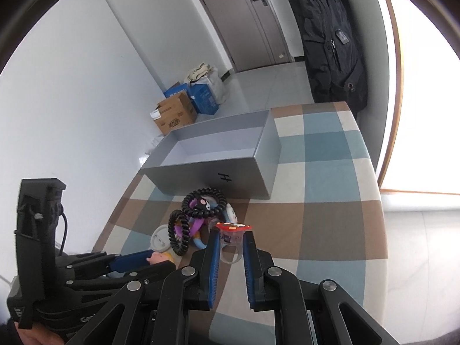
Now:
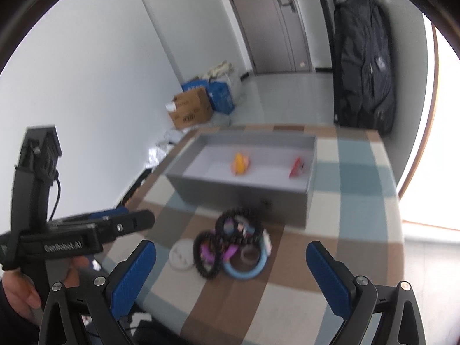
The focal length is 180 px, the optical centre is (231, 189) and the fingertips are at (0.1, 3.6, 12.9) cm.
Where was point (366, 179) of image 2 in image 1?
[333, 145]
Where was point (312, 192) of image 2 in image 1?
[275, 164]
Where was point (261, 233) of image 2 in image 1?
[225, 206]
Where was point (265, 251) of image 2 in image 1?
[230, 222]
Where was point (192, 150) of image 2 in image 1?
[165, 145]
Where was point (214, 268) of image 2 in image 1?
[183, 244]
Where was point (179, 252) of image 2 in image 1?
[158, 236]
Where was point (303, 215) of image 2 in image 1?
[262, 184]
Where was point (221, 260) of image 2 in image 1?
[188, 234]
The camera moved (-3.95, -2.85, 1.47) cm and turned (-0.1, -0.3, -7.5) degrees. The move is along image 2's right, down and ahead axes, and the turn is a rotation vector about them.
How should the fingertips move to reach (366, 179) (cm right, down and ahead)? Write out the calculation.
Same point in image 1: (333, 145)
Lens distortion: too large to triangulate
Depth by eye ≈ 19.8 cm
Right of the camera ≈ 18.6 cm
Down from the camera ≈ -1.4 cm
From the fingertips = (right, down, depth) - fingertips = (18.6, -1.4, 19.8) - (0.1, 3.6, 12.9) = (18.5, -5.0, 6.9) cm
Would closing now pinch that exact spot? no
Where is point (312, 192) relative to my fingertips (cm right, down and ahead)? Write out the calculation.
Same point in image 1: (275, 164)
Lens distortion: too large to triangulate
Depth by eye ≈ 19.4 cm
Right of the camera ≈ 9.3 cm
Down from the camera ≈ 0.3 cm
From the fingertips = (right, down, depth) - fingertips = (9.3, 0.3, 19.4) - (0.1, 3.6, 12.9) = (9.2, -3.3, 6.5) cm
Would closing now pinch that exact spot? no
